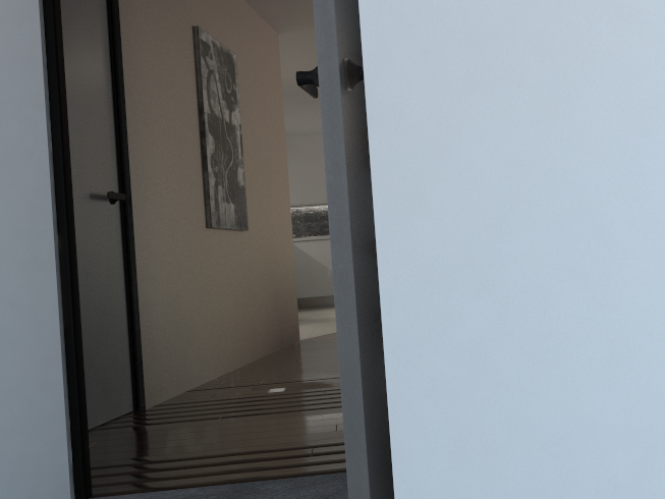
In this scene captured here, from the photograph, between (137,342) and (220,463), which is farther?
(137,342)

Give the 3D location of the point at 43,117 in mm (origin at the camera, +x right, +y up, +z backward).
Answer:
(-779, 361, -2574)

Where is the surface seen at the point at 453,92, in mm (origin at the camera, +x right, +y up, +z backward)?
(143, 186, -1046)

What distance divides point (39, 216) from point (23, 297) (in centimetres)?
22

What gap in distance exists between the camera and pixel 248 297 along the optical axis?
6015mm

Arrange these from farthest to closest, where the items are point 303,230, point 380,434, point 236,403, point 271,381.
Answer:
point 303,230
point 271,381
point 236,403
point 380,434

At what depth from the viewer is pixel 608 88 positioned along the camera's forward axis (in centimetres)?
101

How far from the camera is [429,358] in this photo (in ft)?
3.45

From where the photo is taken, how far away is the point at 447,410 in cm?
105

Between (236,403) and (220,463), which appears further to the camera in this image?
(236,403)

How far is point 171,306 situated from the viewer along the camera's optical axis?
4.65 metres

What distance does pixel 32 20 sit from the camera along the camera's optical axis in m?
2.58

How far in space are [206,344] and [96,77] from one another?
167 cm

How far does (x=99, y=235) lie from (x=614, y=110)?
328 cm

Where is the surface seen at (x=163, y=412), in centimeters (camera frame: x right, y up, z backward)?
(-73, -72, -409)

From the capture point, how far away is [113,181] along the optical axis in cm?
419

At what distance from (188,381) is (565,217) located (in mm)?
3985

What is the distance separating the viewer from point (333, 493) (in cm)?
237

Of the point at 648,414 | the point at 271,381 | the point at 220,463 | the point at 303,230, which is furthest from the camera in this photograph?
the point at 303,230

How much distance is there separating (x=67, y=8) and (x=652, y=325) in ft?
11.2

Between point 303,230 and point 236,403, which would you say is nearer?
point 236,403

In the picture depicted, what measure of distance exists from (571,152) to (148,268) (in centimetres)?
356

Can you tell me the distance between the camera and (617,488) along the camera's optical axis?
1.01 m
